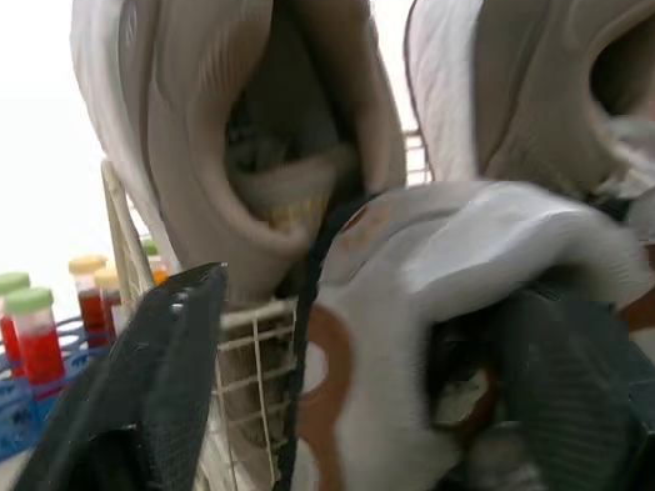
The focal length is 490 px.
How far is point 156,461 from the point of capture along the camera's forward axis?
6.1 centimetres

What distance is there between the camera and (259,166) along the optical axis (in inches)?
6.00

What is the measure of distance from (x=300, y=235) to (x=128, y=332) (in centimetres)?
7.9

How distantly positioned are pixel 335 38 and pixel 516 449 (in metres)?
0.109

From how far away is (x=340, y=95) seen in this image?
15.0 cm

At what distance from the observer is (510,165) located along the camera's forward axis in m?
0.214

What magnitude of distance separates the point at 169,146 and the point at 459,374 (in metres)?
0.091

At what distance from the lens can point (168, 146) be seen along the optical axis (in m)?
0.129

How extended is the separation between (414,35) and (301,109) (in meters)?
0.121

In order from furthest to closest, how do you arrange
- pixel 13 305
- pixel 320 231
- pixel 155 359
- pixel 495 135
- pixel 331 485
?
pixel 13 305, pixel 495 135, pixel 320 231, pixel 331 485, pixel 155 359

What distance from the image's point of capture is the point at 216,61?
11.7 centimetres

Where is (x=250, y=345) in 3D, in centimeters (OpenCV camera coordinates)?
(-2.5, 3.2, 15.7)

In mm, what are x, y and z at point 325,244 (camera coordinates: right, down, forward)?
(-1, 0, 139)

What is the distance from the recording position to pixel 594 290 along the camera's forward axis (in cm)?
9.0

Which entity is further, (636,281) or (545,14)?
(545,14)

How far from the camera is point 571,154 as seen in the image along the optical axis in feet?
0.669

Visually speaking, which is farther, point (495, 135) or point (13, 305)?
point (13, 305)

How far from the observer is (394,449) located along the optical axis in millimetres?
88

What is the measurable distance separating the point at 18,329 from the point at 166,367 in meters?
0.397

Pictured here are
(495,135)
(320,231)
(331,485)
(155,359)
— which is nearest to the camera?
(155,359)

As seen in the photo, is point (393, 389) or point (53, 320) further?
point (53, 320)

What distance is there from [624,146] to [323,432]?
18.2 centimetres

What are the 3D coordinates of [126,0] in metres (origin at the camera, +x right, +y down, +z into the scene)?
(-0.058, -0.070, 0.137)
